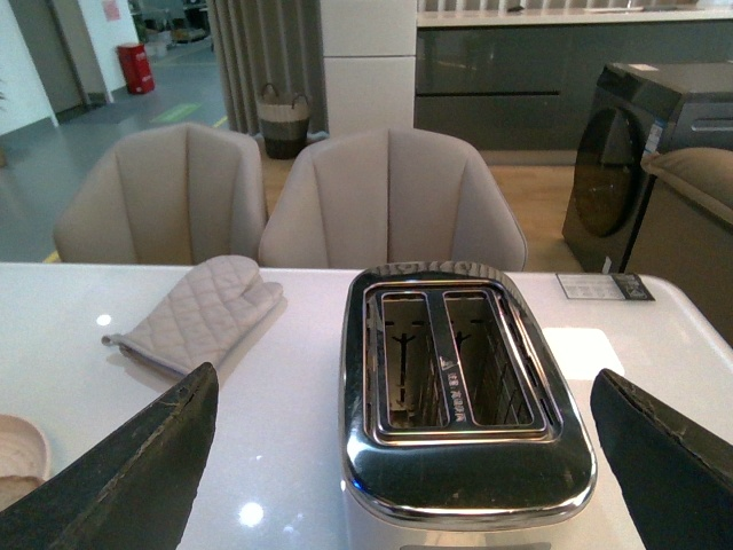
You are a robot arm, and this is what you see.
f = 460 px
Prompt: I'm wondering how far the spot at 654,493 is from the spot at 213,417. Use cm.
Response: 8.7 cm

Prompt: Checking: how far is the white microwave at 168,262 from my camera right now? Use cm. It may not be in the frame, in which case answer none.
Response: none

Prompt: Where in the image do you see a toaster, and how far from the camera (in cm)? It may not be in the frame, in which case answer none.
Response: 458,390, 30.4 cm

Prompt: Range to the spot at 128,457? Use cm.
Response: 7.0 cm

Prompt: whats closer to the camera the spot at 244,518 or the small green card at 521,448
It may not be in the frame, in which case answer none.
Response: none

